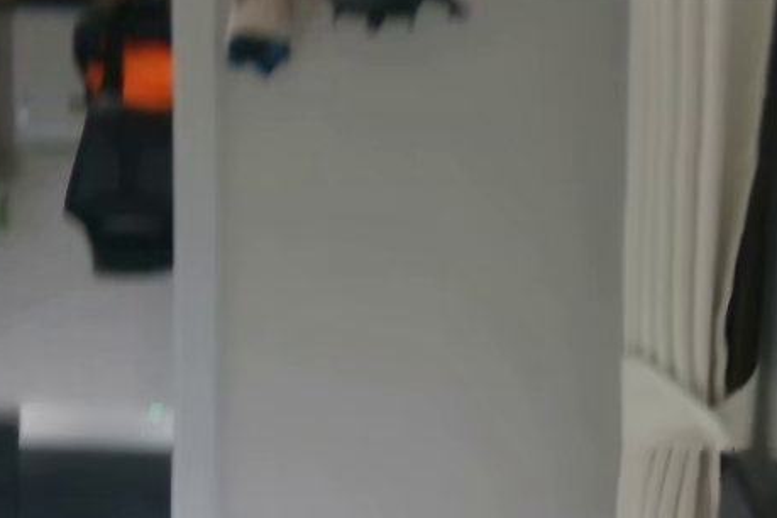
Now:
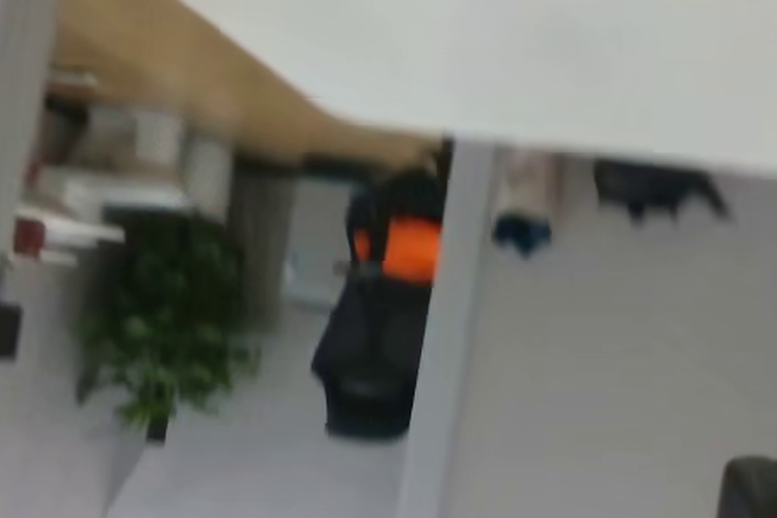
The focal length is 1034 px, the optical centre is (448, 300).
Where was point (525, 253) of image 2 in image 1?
[266, 72]
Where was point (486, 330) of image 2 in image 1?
[236, 160]
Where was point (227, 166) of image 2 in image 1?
out of view
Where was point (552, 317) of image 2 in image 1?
[302, 139]
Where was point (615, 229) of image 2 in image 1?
[352, 40]
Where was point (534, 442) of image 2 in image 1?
[300, 268]
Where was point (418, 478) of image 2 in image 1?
[187, 318]
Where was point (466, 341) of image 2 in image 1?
[216, 173]
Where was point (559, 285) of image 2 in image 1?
[305, 104]
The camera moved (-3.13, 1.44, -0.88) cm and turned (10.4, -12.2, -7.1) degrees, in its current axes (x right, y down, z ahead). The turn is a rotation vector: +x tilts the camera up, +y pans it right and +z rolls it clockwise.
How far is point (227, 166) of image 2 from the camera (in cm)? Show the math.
In image 1: out of view, so can't triangulate
Estimated depth ≈ 610.3 cm
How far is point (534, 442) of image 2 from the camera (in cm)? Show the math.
In image 1: (300, 268)
Lens distortion: small
Corrected for the turn = (300, 268) rotated by (-10.4, 12.2, 7.1) degrees = (514, 452)
Shift in x = 514 − 534 = -20 px
Pixels from centre = 514 − 448 = 66 px
Depth = (focal length × move right − pixels from centre × move ahead) / shift = (1034 × (-3.13) − 66 × (-0.88)) / (-20) = (-3236.42 − (-58.08)) / (-20) = -3178.34 / (-20) = 158.9 cm
